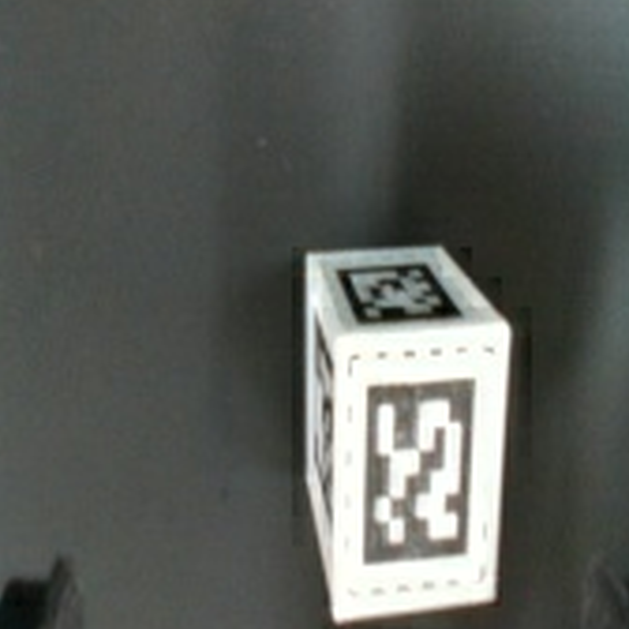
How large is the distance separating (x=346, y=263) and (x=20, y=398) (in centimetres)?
7.0

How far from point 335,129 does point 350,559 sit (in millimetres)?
50

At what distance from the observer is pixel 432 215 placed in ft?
0.427

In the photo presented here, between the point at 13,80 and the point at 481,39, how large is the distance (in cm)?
9.4

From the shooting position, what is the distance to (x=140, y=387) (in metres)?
0.127

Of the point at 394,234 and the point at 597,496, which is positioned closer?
the point at 394,234

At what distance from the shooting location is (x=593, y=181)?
13.5 centimetres

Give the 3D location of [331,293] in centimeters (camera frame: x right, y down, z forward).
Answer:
(0.3, -0.2, 11.2)

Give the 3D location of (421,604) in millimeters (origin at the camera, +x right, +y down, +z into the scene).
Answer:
(20, 30, 110)

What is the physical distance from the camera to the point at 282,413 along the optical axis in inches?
5.23

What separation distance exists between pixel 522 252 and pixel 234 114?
0.220ft

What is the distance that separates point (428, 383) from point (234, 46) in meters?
0.053

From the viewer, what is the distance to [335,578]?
10.7 centimetres

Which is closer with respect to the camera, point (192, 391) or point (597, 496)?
point (192, 391)

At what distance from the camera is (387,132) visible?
12.5cm

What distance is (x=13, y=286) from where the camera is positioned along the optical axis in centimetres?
11.9

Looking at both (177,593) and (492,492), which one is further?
(177,593)

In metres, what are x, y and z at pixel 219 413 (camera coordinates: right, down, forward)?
(-0.021, 0.012, 0.131)

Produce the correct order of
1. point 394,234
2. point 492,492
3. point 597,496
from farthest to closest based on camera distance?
point 597,496 > point 394,234 > point 492,492

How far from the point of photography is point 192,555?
136mm

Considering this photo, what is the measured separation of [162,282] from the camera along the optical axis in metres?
0.123

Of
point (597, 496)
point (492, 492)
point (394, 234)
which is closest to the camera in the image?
point (492, 492)

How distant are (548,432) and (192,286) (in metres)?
0.087
